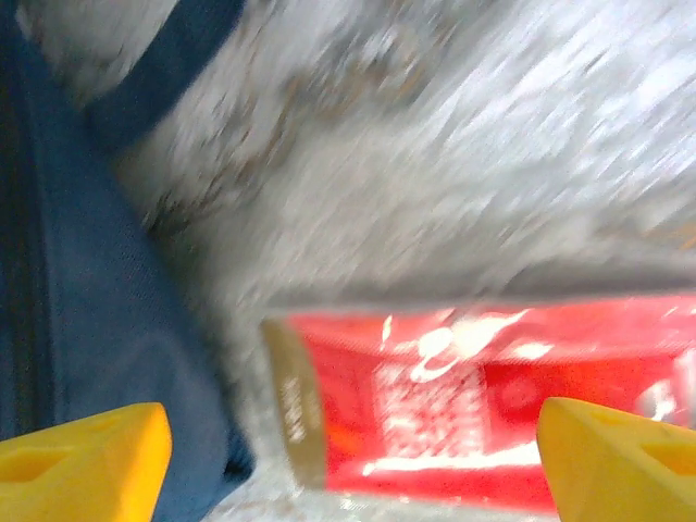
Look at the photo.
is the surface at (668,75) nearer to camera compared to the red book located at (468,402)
yes
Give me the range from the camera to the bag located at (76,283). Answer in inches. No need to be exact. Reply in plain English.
About 5 inches from the camera.
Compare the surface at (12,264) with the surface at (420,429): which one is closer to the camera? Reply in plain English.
The nearer one is the surface at (12,264).
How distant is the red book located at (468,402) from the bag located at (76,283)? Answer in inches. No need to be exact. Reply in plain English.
Around 5 inches, point to point.
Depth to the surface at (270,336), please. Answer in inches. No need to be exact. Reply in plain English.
Close to 7 inches.
